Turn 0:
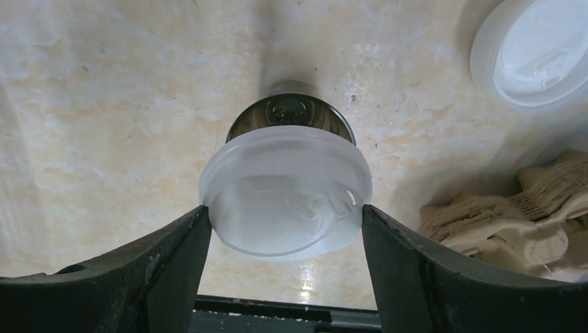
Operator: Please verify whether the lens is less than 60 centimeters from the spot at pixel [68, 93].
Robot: Yep.
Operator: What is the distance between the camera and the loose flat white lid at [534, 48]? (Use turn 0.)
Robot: Somewhere near 22.3 centimeters.
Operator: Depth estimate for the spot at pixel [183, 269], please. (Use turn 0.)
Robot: Depth: 10.8 centimeters.
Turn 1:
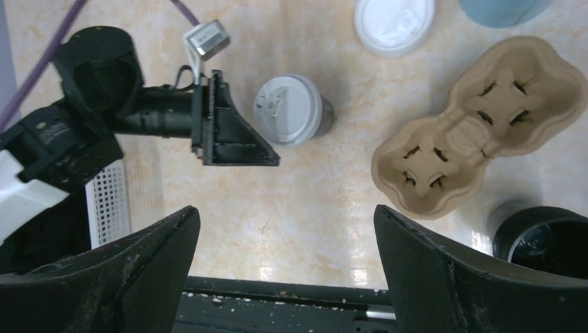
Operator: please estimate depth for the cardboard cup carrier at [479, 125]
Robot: About 31.3 centimeters.
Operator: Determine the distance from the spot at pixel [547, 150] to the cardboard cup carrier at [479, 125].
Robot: Close to 12.2 centimeters.
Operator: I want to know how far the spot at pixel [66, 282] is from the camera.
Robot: 6.0 centimeters or so.
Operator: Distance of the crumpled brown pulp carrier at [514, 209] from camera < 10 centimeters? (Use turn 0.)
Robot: Nope.
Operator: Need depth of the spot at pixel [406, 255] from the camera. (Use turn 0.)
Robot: Maybe 9.1 centimeters.
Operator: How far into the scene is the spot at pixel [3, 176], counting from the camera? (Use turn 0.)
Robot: Depth: 31.5 centimeters.
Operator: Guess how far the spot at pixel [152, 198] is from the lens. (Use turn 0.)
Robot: Its depth is about 33.2 centimeters.
